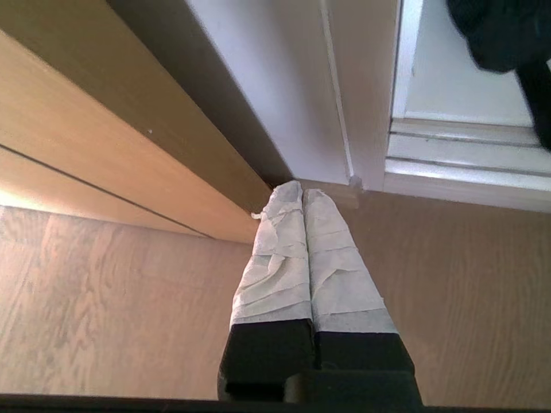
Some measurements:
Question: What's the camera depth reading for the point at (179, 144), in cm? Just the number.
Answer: 23.5

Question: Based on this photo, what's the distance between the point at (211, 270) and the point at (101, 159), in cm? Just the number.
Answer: 43.7

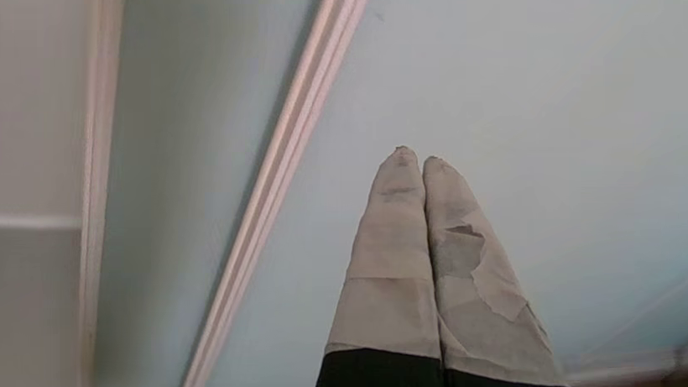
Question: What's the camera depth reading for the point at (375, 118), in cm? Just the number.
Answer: 49.2

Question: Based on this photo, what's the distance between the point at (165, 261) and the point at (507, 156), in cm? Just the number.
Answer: 37.7

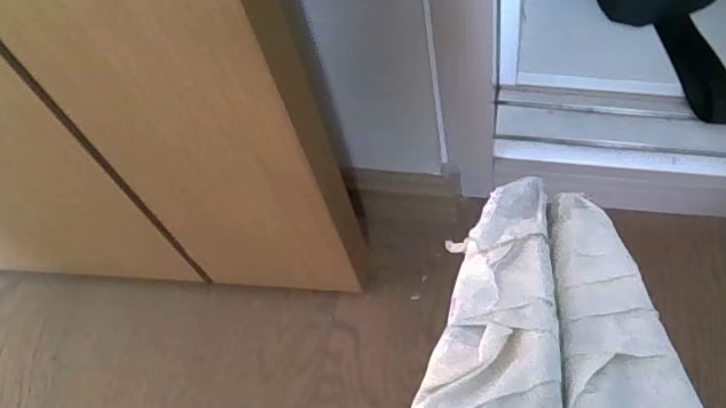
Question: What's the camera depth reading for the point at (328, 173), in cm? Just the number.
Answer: 59.0

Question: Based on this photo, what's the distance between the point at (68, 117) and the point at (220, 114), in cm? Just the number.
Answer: 10.7

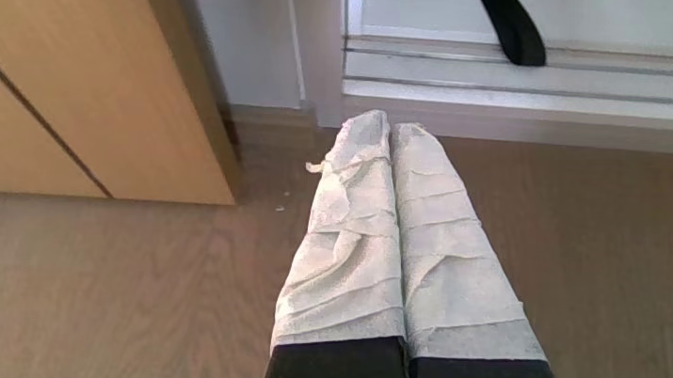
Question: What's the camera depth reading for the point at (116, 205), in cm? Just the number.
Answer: 76.3

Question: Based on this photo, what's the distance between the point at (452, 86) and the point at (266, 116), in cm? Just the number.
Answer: 23.3

